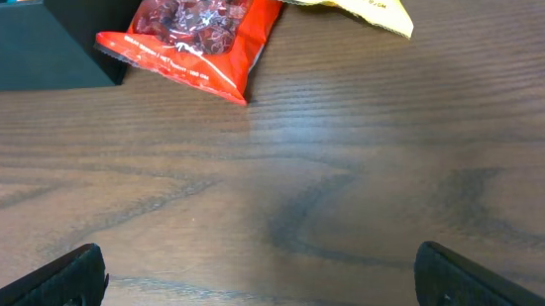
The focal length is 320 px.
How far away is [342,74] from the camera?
21.9cm

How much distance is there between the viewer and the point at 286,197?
0.618 feet

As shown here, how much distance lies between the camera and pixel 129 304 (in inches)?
6.83

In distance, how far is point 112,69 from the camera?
231 millimetres

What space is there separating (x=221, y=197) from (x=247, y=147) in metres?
0.036

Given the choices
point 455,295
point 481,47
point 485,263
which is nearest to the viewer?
point 455,295

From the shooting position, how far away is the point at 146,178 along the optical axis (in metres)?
0.204

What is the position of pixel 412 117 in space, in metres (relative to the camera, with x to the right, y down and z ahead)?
(0.085, -0.022, 0.200)

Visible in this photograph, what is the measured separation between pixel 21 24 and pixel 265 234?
191 mm

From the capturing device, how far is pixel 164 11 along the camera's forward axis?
21.5cm

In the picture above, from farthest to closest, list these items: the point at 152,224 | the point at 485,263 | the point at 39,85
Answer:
the point at 39,85
the point at 152,224
the point at 485,263

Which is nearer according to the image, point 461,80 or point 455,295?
point 455,295

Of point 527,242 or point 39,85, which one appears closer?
point 527,242

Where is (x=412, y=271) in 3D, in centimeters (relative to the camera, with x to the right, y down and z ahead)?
(7.0, 6.0, 16.5)

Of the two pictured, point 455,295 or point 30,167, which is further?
point 30,167

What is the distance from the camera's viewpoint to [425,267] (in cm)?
9.0

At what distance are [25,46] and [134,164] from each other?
10.5 cm

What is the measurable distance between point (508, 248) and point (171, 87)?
22.4cm

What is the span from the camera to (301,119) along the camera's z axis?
209 millimetres

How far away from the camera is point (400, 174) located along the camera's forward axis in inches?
7.34

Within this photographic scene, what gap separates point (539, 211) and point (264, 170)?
0.476ft

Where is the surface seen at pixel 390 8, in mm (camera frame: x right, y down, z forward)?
(78, -96, 216)

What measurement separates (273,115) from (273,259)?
0.298 feet
